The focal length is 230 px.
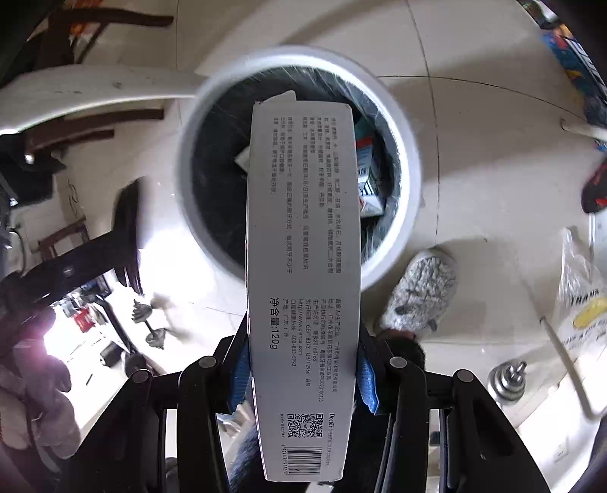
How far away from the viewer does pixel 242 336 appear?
9.3 centimetres

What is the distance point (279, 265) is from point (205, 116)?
20.5 centimetres

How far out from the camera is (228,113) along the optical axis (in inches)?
8.38

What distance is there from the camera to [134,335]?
1482mm

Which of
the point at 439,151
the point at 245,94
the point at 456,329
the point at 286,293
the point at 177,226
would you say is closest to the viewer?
the point at 286,293

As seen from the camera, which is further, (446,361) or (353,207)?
(446,361)

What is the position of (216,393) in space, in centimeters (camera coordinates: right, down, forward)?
(-2.9, 4.6, 6.7)

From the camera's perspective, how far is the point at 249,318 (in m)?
0.093

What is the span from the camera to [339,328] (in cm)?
9.4

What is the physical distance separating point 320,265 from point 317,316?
0.021m

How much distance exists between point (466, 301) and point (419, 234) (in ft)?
0.655

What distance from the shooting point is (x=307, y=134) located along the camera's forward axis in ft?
0.307

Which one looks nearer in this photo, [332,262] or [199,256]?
[332,262]

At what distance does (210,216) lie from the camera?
263mm

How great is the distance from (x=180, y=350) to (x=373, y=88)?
1.391 meters

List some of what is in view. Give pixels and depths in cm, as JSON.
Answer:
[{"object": "long toothpaste box", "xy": [303, 288], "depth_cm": 9.3}, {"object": "grey slipper", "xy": [421, 292], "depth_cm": 38.7}, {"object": "white trash bin", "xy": [411, 182], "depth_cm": 14.8}]

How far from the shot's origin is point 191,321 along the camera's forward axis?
882 mm

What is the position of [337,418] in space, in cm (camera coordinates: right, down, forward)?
(1.7, 8.1, 9.7)
